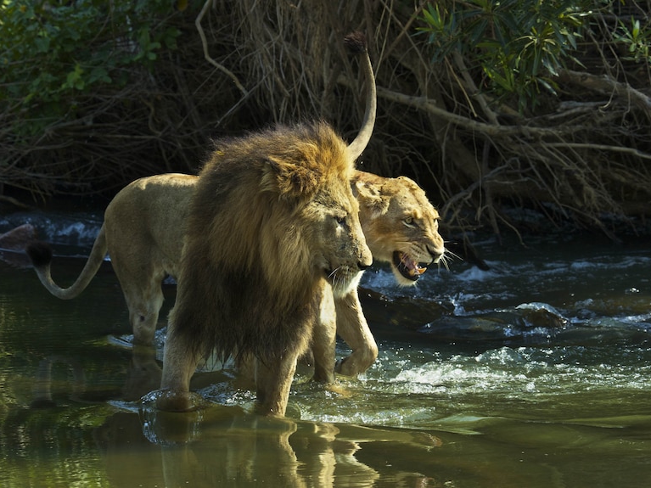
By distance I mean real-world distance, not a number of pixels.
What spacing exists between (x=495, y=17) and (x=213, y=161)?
4.06m

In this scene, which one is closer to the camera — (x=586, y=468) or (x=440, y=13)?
(x=586, y=468)

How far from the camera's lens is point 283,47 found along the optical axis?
1639 cm

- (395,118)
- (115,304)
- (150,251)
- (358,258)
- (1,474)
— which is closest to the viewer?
(1,474)

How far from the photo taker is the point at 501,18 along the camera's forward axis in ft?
39.0

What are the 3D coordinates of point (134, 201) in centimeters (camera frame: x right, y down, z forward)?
(-108, -24, 1128)

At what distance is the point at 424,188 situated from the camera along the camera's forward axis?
72.3ft

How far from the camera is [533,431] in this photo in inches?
295

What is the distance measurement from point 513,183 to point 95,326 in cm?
771

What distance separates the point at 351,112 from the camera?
18422 mm

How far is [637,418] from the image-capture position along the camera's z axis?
320 inches

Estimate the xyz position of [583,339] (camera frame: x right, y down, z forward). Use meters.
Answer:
(1.60, 0.60, 12.40)

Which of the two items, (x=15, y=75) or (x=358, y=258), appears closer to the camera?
(x=358, y=258)

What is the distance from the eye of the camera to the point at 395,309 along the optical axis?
14.4 m

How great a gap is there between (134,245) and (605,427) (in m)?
4.19

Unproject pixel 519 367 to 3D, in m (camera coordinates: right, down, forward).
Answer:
(1.06, 0.68, 10.94)

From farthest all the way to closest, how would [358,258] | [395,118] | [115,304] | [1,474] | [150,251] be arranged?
[395,118] → [115,304] → [150,251] → [358,258] → [1,474]

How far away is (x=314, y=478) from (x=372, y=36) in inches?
368

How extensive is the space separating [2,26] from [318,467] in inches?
504

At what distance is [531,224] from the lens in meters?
21.4

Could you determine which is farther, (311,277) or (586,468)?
(311,277)

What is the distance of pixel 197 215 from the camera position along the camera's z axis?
819 centimetres

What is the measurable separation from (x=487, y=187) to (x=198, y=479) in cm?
1242
